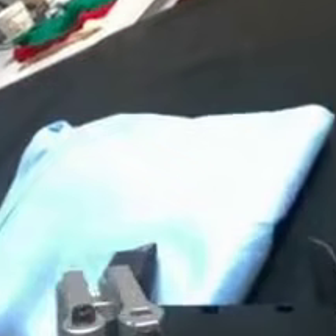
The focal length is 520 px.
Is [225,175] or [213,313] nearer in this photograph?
[213,313]

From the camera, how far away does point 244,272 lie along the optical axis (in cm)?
24.1

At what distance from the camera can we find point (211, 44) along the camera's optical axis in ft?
1.71

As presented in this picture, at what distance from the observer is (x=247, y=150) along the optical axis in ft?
0.97

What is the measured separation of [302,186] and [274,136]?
0.03m

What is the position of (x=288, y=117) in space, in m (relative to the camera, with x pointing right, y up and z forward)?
(0.073, 0.030, 0.306)

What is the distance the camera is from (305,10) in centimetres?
45.3

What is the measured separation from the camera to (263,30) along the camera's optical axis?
1.557 feet

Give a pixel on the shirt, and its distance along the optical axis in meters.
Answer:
(163, 191), 0.297 meters

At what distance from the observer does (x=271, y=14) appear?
0.49 meters

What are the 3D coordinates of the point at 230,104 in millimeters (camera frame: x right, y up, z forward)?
(51, 52, 409)

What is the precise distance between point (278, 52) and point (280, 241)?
209 mm

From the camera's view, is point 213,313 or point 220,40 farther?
point 220,40

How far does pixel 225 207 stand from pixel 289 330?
0.368 ft

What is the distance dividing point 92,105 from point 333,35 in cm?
30.1

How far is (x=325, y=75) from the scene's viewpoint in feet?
1.17

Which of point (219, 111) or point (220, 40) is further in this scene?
point (220, 40)

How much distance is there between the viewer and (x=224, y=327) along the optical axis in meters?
0.17
